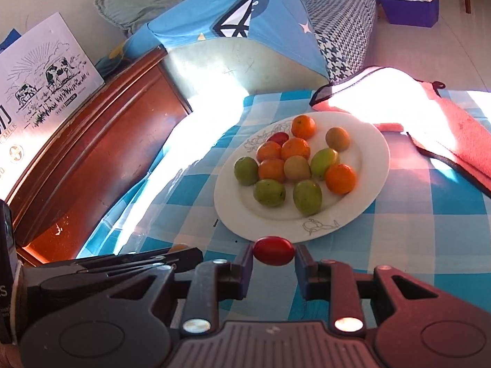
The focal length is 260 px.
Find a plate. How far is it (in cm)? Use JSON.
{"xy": [253, 221], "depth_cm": 25.9}
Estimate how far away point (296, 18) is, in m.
0.343
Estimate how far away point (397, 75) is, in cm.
29.8
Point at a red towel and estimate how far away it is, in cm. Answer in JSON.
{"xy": [384, 97], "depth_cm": 29.7}
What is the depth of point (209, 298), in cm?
7.0
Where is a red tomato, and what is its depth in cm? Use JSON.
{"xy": [274, 251], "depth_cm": 12.9}
